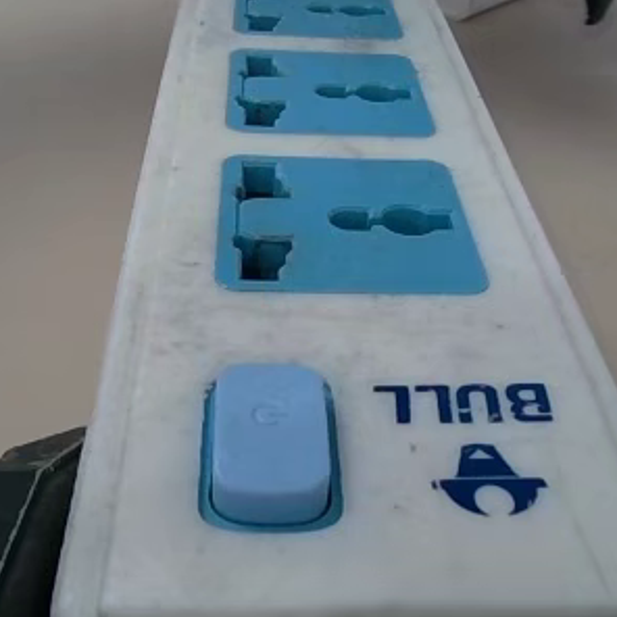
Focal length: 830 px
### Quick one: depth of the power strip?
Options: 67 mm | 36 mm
67 mm

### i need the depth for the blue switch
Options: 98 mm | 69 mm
69 mm

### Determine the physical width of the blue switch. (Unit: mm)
10 mm

